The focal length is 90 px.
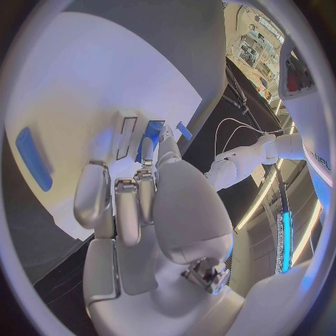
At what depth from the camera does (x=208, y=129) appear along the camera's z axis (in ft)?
2.17

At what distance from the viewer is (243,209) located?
86.4cm

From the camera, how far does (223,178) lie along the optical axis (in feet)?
0.99

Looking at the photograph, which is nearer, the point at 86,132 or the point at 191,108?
the point at 86,132

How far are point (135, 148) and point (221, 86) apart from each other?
49.6cm

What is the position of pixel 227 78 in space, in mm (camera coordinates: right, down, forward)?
(438, -494, 454)

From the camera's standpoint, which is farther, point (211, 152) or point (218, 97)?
point (211, 152)

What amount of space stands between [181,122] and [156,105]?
111 mm

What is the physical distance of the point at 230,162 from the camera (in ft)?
0.96

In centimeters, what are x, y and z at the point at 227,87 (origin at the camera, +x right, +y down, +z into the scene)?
(47.8, -48.8, 51.9)

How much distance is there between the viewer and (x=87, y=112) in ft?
0.20

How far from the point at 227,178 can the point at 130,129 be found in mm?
333

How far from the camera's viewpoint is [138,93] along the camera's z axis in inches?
3.69

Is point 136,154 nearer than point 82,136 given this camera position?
No

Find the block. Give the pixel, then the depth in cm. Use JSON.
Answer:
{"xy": [152, 130], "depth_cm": 12.2}

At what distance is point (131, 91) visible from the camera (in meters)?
0.08

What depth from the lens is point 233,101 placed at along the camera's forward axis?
0.51m

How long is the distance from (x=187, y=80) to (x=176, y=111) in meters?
0.06
